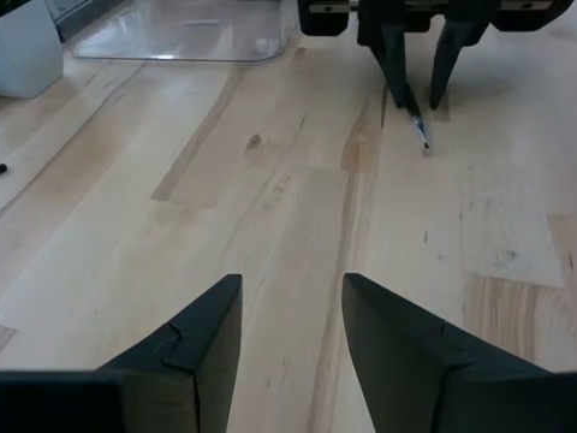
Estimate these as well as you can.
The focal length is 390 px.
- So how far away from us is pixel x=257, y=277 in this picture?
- 18.8 centimetres.
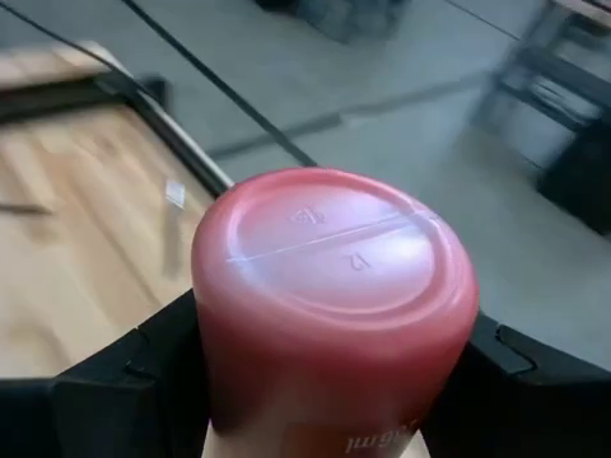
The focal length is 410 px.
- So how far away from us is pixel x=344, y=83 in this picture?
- 266.9 centimetres.
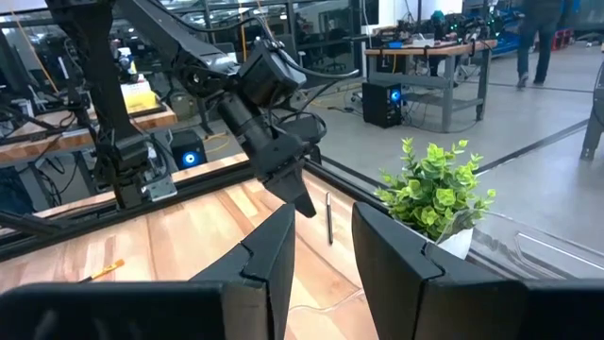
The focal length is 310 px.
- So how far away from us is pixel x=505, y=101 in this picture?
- 389.1 centimetres.
